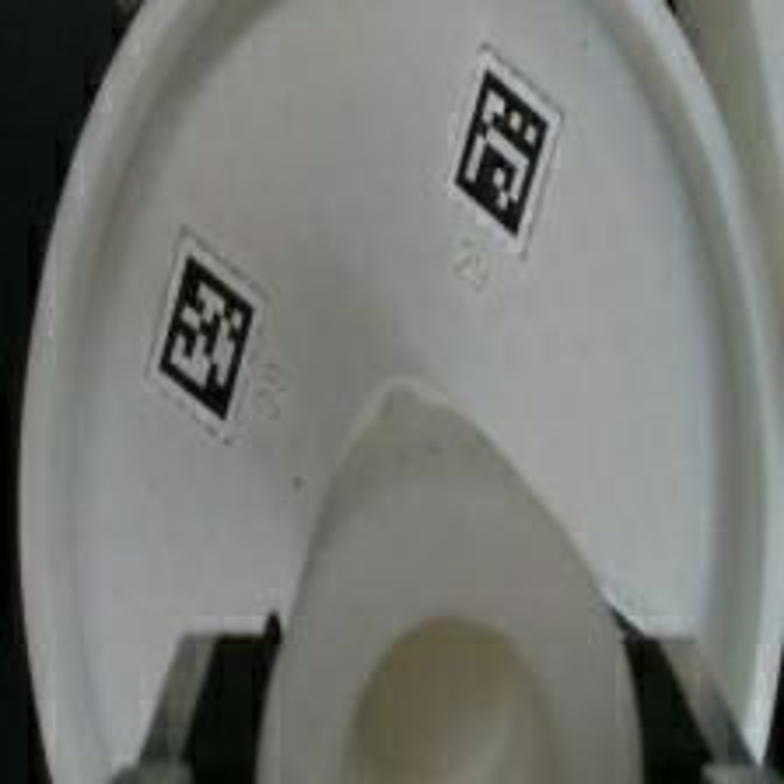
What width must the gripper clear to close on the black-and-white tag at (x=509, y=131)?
27 millimeters.
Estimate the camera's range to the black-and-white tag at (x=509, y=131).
159 millimeters.
